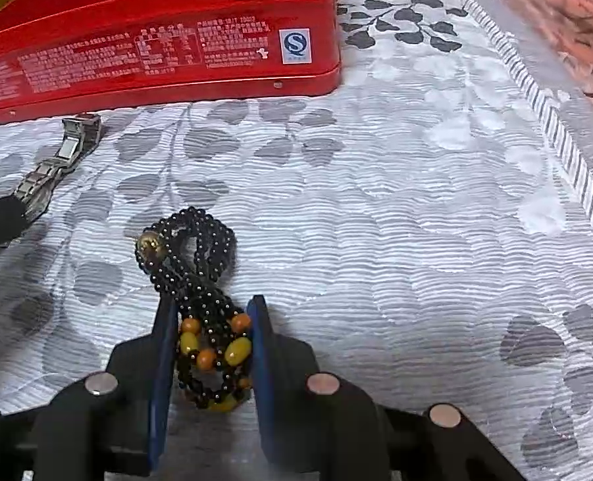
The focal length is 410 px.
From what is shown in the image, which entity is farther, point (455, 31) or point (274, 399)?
point (455, 31)

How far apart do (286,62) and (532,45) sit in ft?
0.659

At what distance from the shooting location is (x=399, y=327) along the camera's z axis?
0.419 feet

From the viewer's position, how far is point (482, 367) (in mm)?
116

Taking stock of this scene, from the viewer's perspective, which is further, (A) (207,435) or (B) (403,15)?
(B) (403,15)

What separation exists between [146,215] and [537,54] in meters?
0.279

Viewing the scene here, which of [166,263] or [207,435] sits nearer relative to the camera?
[207,435]

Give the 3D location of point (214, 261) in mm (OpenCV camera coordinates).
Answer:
(-28, 8, 138)

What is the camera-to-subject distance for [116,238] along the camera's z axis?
0.509 ft

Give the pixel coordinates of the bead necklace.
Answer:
(205, 306)

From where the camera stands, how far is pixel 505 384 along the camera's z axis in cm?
11.1

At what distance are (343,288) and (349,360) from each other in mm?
26

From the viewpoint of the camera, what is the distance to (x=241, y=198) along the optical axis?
16.4 cm

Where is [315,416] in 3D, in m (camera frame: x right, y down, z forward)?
(0.005, 0.035, 0.076)

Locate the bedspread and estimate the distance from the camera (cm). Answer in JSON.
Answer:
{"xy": [441, 240], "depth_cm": 14.7}

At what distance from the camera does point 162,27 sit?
0.174m

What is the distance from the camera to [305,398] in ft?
0.262

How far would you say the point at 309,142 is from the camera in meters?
0.183

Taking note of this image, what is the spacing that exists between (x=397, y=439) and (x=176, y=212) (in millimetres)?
123
